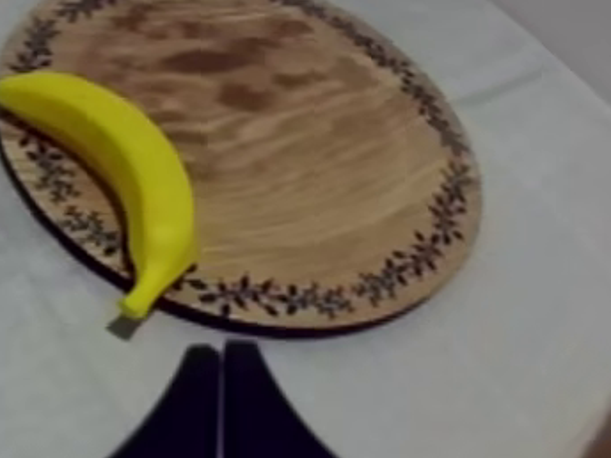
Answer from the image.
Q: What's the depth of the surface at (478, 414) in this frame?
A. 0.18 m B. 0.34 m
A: B
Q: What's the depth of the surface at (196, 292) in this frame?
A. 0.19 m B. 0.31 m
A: B
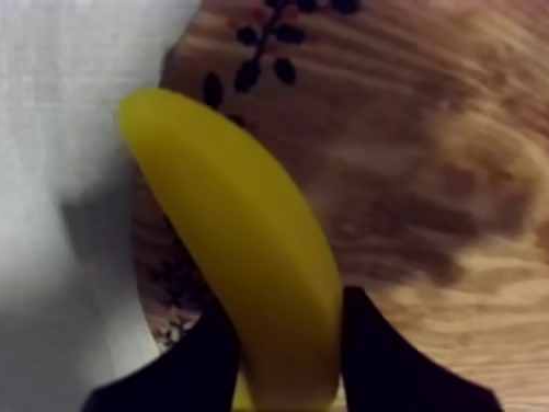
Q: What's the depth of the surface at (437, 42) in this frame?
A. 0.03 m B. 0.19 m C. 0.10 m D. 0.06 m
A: C
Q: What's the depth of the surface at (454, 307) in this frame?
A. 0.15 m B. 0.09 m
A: A
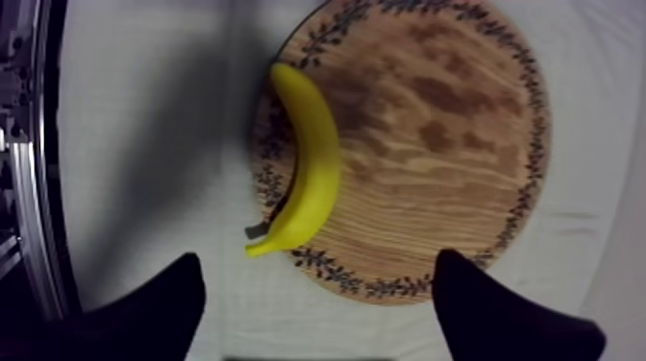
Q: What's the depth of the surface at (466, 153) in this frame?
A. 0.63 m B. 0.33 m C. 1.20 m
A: B
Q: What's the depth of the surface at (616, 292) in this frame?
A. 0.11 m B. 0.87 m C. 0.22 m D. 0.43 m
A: D
